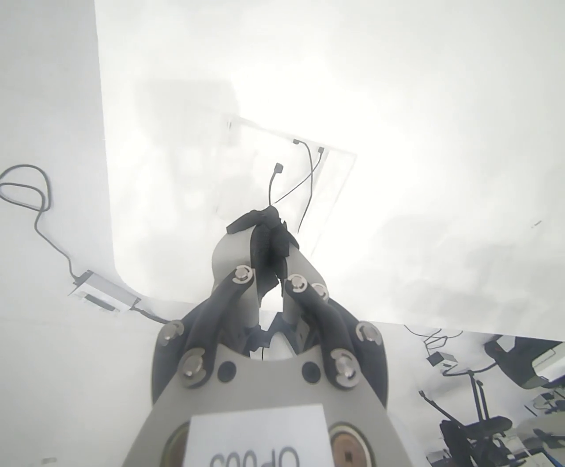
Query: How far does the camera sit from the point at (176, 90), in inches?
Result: About 5.6 inches.
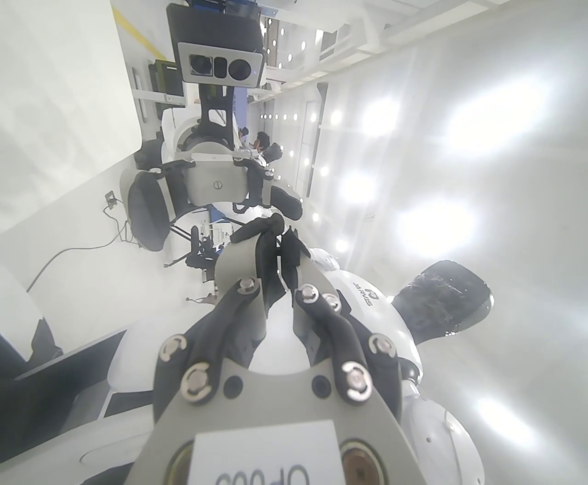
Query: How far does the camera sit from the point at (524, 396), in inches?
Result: About 112.2 inches.
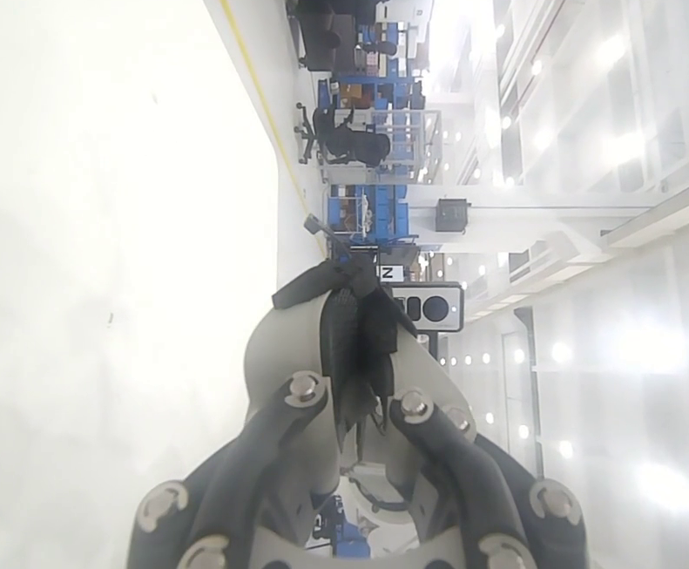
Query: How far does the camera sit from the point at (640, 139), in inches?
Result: About 180.0 inches.
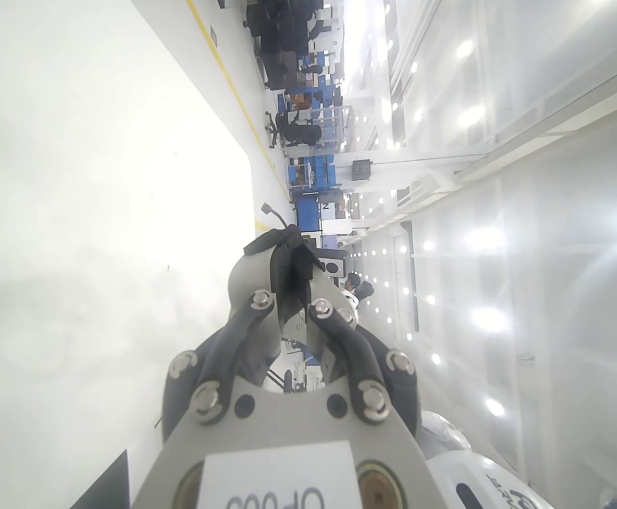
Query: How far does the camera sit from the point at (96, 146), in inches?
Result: About 9.7 inches.
